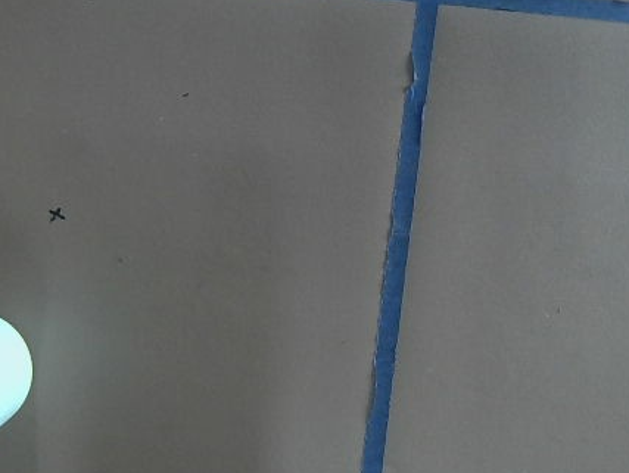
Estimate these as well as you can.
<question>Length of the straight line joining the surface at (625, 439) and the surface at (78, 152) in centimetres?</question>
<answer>29.7</answer>
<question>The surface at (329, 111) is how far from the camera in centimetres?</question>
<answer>32.9</answer>
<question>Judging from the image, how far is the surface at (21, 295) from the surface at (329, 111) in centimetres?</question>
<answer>17.4</answer>
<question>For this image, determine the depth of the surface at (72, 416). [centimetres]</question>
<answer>32.9</answer>
